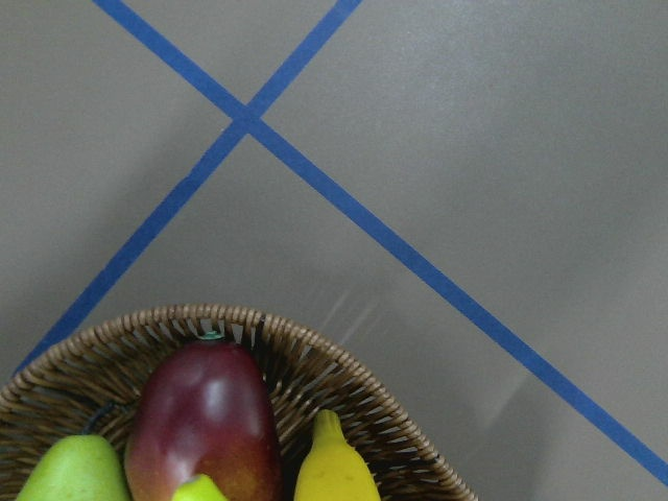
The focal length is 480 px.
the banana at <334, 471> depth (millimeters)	189
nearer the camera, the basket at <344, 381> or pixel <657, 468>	basket at <344, 381>
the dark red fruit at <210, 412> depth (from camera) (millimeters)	200
